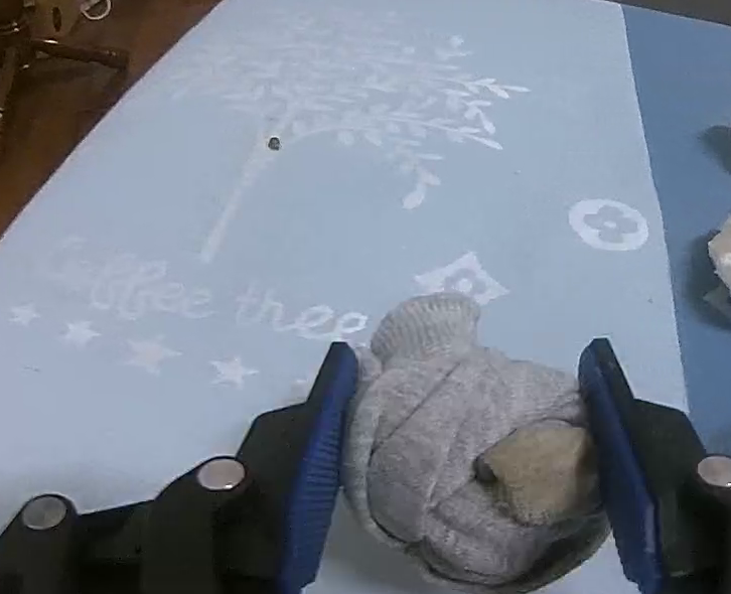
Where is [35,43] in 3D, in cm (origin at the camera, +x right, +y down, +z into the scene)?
(-79.3, -53.9, 120.2)

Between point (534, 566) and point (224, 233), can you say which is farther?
point (224, 233)

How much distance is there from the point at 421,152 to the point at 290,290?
94 millimetres

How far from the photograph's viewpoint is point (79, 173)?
26.4 centimetres

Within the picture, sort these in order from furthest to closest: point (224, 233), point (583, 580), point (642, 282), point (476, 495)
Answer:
1. point (224, 233)
2. point (642, 282)
3. point (583, 580)
4. point (476, 495)

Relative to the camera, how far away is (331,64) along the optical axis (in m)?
0.320

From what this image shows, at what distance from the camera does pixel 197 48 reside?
1.109ft

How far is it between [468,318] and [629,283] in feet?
0.375

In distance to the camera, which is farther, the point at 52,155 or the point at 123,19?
the point at 123,19

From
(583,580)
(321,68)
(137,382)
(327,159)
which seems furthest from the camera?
(321,68)

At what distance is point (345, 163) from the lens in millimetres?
264

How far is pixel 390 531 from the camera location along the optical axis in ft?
0.343

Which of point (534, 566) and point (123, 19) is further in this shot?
point (123, 19)

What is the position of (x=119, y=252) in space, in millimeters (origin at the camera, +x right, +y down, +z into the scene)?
(-98, -15, 232)

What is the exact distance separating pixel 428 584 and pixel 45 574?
11.2cm

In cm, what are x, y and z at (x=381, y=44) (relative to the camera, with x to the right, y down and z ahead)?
(0.6, -14.4, 33.5)

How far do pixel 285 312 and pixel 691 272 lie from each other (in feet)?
0.506

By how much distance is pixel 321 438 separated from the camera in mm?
95

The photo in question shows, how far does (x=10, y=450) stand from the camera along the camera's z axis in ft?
0.573

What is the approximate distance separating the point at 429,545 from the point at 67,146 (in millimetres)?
1283

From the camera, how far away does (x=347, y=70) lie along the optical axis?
316mm

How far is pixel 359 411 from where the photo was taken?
109 millimetres

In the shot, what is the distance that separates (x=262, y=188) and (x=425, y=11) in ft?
0.625
